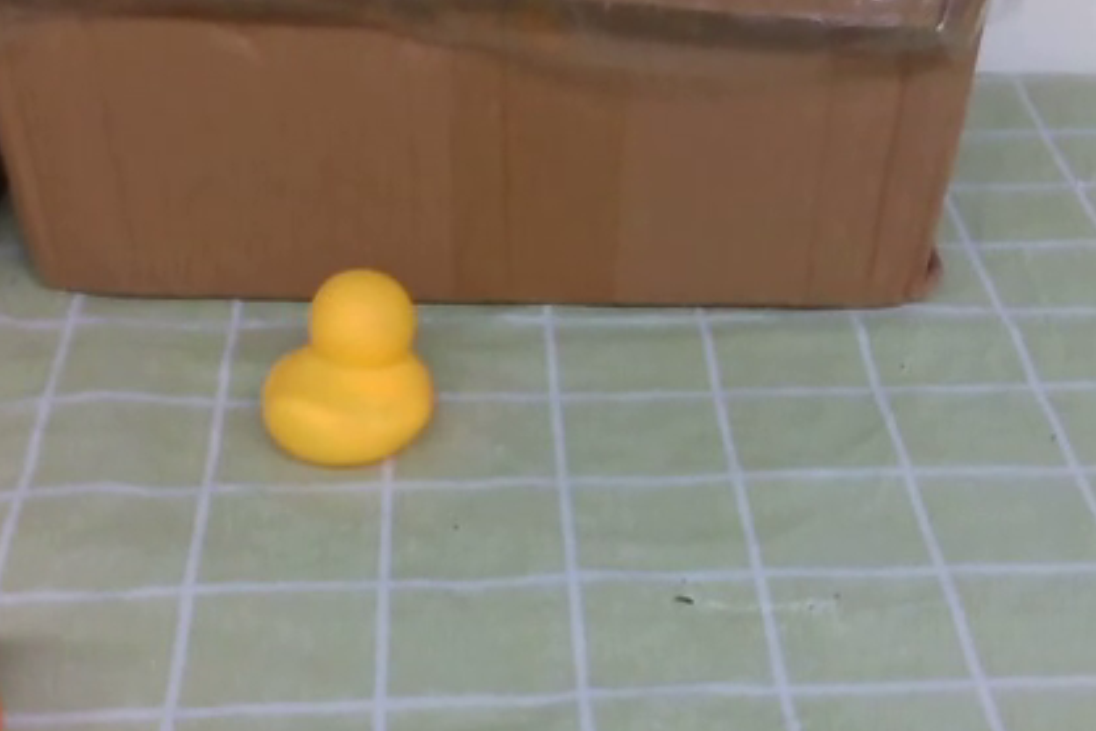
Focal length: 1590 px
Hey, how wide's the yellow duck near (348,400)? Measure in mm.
About 38 millimeters.
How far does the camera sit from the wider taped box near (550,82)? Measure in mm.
About 447 millimeters.
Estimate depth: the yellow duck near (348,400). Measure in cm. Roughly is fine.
About 43 centimeters.
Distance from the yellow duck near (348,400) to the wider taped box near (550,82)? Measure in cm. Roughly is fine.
About 11 centimeters.
